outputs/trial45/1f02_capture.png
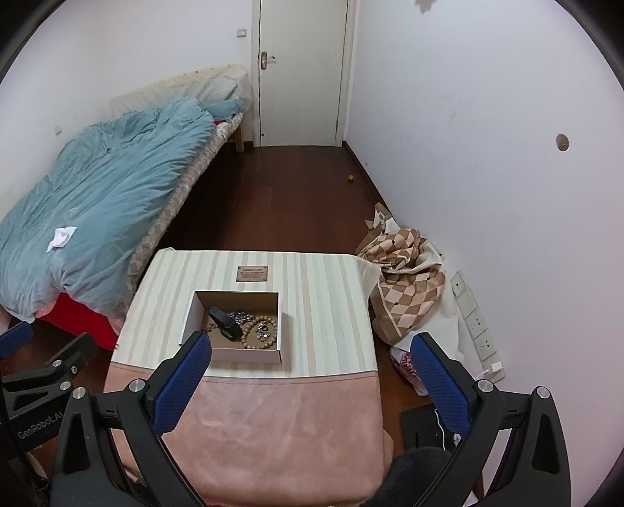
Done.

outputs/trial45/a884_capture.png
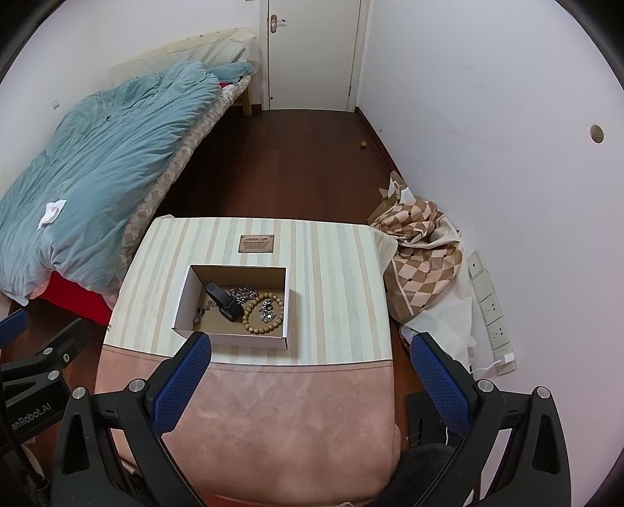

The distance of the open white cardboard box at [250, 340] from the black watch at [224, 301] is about 81 mm.
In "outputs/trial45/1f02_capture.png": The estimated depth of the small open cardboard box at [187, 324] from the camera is 397 mm.
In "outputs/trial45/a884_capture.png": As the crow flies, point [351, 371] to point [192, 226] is 470 mm.
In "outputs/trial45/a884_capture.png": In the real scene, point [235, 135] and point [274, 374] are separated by 1914 mm, point to point.
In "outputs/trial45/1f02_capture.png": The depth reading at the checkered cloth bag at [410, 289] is 860 mm.
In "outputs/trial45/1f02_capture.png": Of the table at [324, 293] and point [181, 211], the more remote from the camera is point [181, 211].
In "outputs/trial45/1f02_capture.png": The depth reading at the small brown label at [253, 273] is 570 mm.
